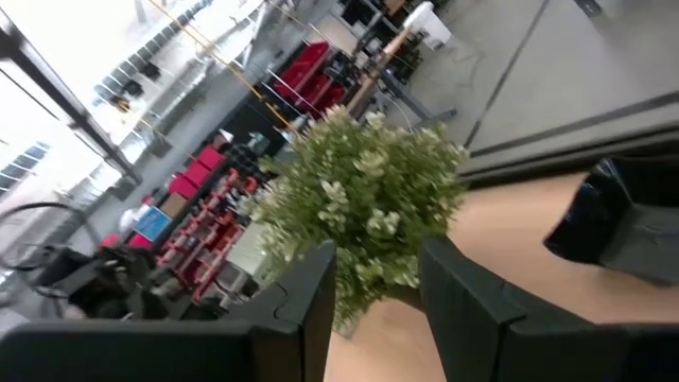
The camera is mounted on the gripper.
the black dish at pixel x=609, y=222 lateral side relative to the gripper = right
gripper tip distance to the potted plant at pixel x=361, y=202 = 144 mm
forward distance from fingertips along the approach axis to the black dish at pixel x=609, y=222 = 133 mm
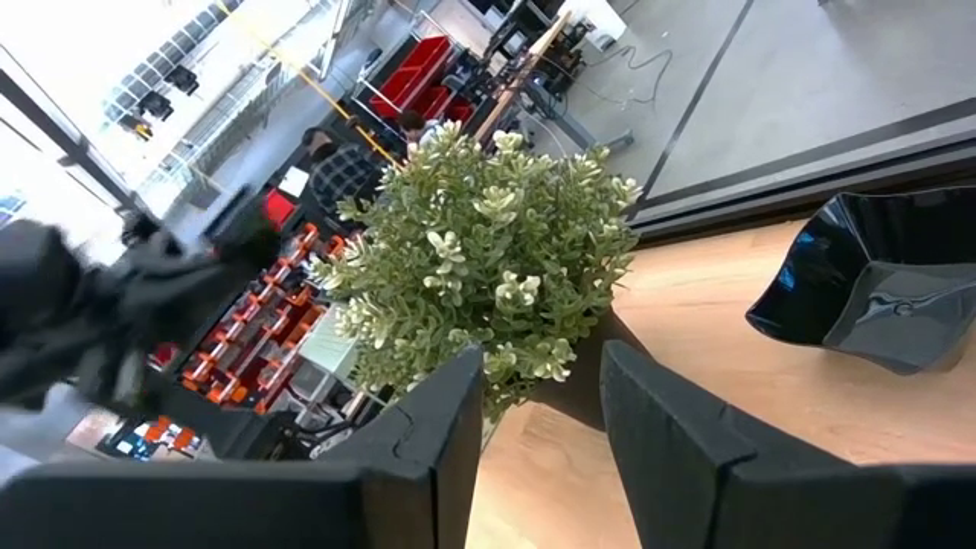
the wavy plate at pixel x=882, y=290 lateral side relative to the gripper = right
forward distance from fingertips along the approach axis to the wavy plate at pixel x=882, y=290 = 134 mm
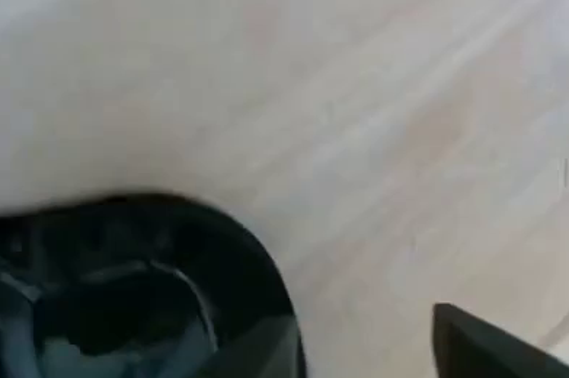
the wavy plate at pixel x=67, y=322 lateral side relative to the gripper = left
